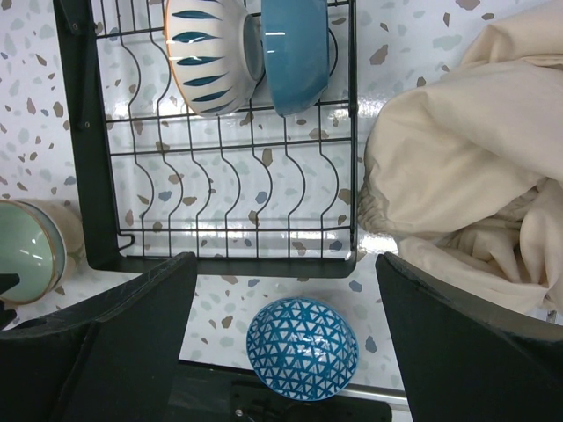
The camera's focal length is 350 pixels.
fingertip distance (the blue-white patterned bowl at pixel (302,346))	289 millimetres
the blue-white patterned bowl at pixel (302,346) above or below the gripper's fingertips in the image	below
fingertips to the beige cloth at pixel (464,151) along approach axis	142 millimetres
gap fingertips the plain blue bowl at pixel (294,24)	183 millimetres
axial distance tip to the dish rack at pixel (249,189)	195 millimetres
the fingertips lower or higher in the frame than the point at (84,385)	higher
